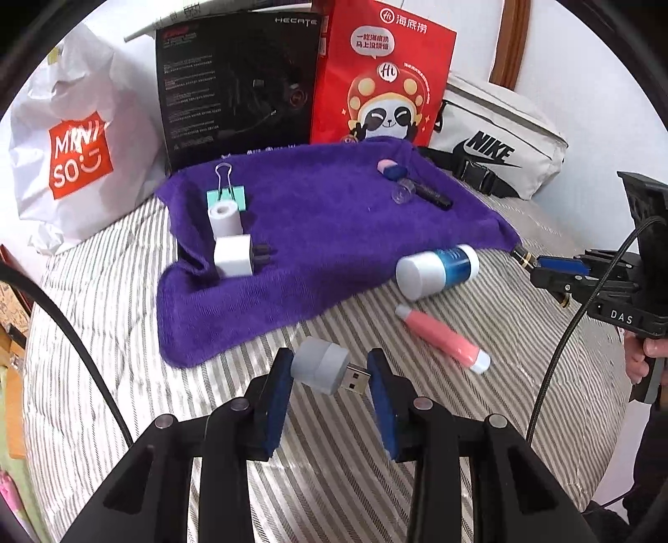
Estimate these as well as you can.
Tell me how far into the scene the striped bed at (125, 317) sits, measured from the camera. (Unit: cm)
Around 16.9 cm.
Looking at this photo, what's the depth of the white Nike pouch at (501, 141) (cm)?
Around 33.6 cm.
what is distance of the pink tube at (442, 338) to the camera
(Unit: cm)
Around 17.6 cm.
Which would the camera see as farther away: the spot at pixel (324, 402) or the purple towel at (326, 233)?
The purple towel at (326, 233).
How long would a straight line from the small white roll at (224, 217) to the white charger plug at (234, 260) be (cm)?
Around 4.8 cm.
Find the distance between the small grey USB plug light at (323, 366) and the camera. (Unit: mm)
Around 105 mm.
